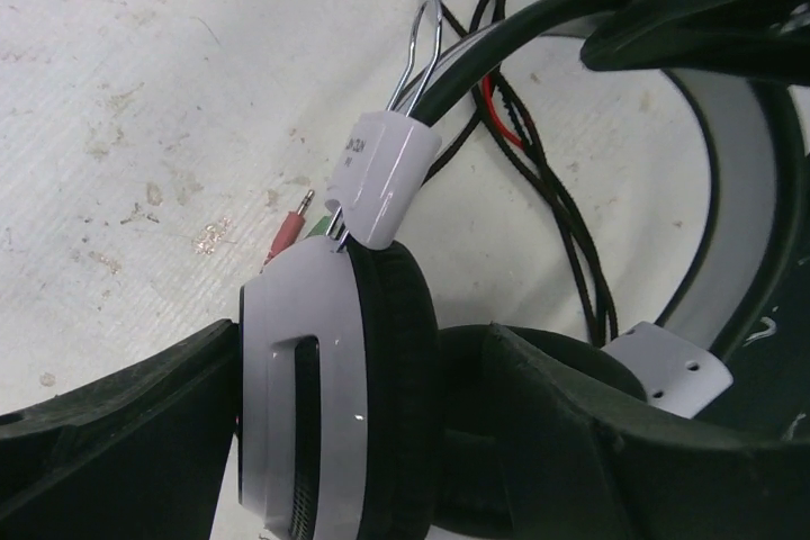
Checking alignment with the ear cushion at (401, 331): does the arm go left or right? Right
To center the gripper on the ear cup at (469, 506), go left or right? Right
Camera-to-ear cushion at (401, 331) range? Approximately 0.122 metres
